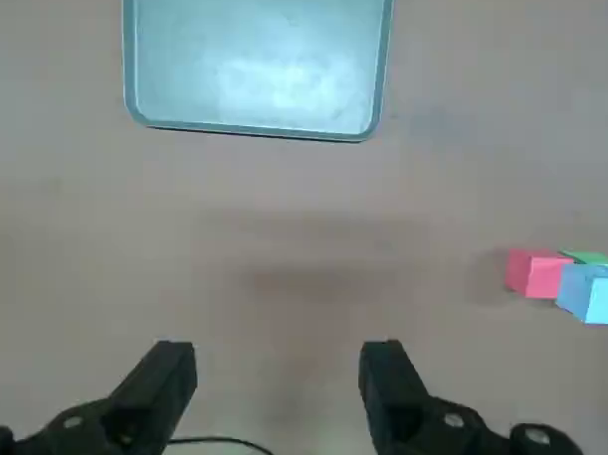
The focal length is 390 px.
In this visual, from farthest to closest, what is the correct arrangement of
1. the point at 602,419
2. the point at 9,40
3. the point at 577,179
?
the point at 602,419 > the point at 577,179 > the point at 9,40

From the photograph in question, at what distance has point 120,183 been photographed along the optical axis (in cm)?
55.2

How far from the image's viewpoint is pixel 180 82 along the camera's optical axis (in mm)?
525

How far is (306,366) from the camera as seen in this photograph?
2.023ft

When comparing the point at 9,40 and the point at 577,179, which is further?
the point at 577,179

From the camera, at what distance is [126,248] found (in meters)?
0.572

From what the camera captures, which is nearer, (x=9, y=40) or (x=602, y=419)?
(x=9, y=40)

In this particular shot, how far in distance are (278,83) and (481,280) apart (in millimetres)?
422

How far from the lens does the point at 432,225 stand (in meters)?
0.572

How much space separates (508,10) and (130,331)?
715mm

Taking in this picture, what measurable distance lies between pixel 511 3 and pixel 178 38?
448mm

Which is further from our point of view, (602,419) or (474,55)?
(602,419)

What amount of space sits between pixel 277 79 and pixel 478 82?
0.913 ft

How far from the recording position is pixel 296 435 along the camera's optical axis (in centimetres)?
64.3

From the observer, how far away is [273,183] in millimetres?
555

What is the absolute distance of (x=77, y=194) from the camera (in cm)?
55.4

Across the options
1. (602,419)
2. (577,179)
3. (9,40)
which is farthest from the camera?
(602,419)

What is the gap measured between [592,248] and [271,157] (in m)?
0.508

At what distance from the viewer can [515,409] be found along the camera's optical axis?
641mm

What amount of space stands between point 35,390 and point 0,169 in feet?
1.170

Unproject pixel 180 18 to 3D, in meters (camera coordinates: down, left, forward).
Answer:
(-0.278, 0.164, 0.508)

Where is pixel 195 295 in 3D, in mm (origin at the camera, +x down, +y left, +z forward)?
(104, 166, 588)

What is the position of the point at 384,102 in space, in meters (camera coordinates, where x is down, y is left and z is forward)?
(-0.174, -0.112, 0.534)
